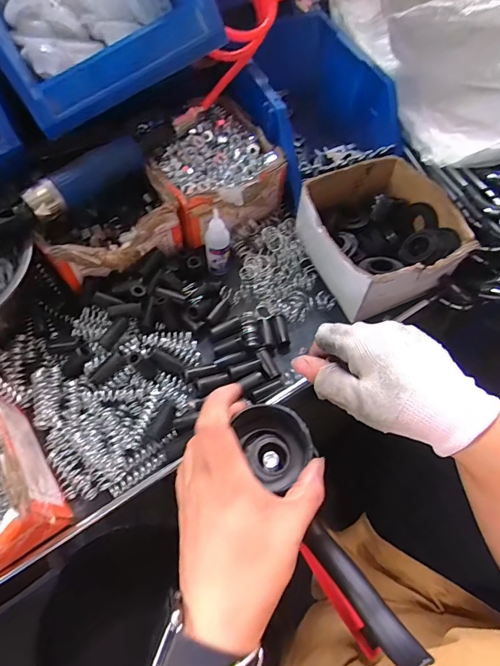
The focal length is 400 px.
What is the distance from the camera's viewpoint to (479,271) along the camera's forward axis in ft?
1.46

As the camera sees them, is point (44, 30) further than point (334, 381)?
Yes

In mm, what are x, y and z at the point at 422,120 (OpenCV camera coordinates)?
(186, -229, 439)

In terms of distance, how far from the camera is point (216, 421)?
25.0 cm

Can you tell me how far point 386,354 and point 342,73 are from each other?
1.379ft

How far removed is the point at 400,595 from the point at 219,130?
1.825 ft

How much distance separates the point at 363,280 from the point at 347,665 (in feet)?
1.12

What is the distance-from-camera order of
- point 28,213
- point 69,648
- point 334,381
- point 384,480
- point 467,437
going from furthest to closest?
1. point 384,480
2. point 69,648
3. point 28,213
4. point 334,381
5. point 467,437

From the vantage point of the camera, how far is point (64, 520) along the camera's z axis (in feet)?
1.03

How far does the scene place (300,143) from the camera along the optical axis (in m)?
0.56

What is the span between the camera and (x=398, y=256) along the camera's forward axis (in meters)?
0.45

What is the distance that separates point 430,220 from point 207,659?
44.5 centimetres

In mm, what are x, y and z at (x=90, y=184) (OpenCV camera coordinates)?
(-156, -145, 398)

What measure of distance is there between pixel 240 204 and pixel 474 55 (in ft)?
0.90

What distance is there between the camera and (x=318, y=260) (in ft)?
1.44

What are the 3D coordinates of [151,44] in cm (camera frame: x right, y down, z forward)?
(-9.1, -26.5, 37.7)

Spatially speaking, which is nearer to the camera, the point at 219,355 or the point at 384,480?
the point at 219,355

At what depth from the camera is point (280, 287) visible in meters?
0.43

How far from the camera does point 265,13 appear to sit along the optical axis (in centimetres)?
44.3

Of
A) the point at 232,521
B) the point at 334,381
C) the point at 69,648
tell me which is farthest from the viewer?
the point at 69,648

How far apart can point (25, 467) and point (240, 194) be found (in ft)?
1.05

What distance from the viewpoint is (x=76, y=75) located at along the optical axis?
0.37 meters

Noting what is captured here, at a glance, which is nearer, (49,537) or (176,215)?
(49,537)
